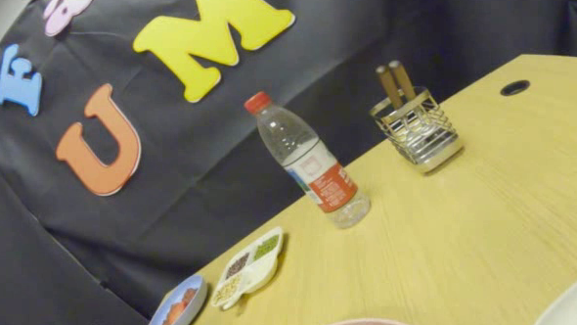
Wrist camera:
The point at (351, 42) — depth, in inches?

28.2 in

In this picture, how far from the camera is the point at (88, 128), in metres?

0.832 m

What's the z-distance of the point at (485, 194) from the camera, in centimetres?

27.3 cm

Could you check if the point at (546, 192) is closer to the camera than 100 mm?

no

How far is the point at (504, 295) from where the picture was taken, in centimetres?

15.7 cm

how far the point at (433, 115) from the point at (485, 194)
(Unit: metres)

0.138 m

